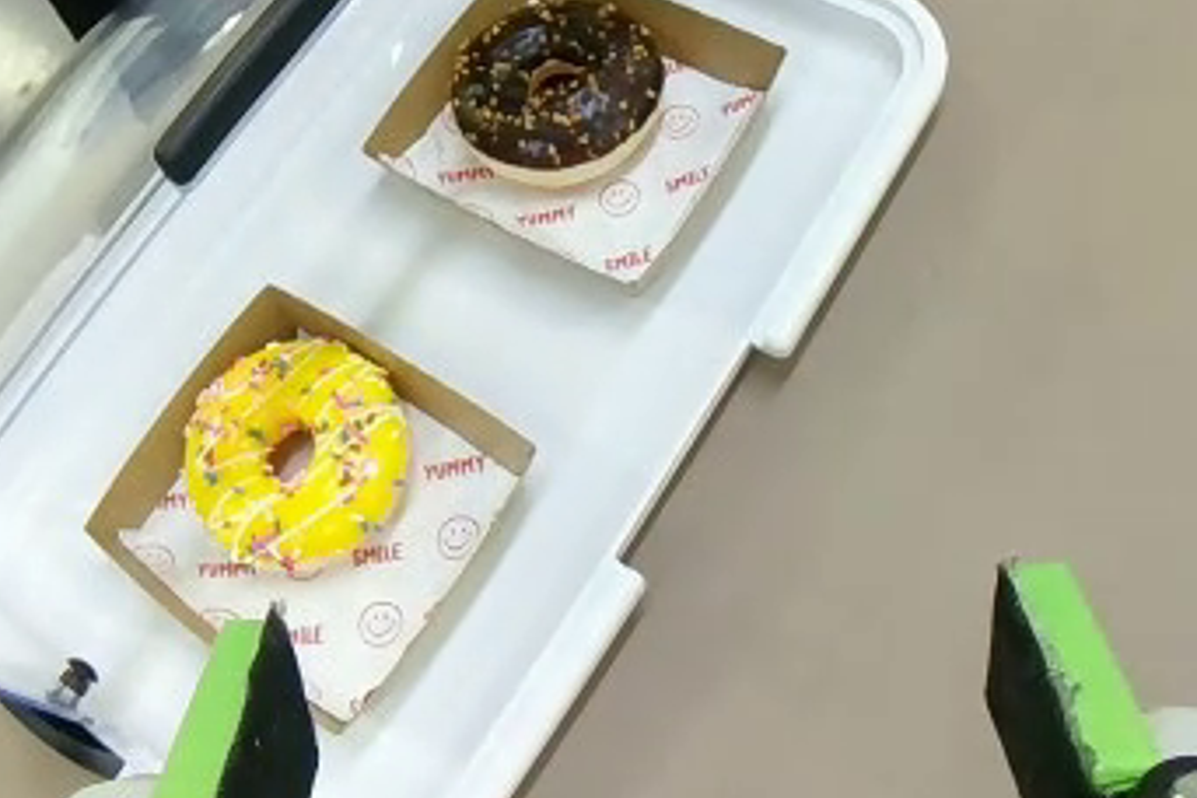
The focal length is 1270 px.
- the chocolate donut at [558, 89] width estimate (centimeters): 9
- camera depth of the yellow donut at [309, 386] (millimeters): 486
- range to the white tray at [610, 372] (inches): 20
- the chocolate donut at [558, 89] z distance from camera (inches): 21
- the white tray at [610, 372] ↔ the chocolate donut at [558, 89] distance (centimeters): 12
